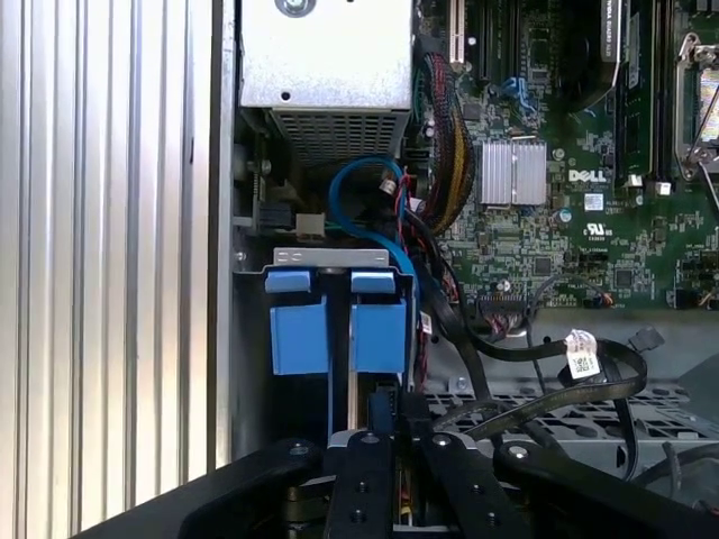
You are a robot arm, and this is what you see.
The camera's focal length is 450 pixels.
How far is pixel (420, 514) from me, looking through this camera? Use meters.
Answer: 0.107 m.
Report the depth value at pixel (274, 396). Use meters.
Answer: 0.243 m.
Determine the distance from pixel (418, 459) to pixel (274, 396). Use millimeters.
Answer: 144 mm.
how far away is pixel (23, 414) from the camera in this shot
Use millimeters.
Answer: 323 mm.
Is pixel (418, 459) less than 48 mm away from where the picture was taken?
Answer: Nope.
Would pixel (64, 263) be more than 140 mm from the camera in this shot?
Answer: Yep.
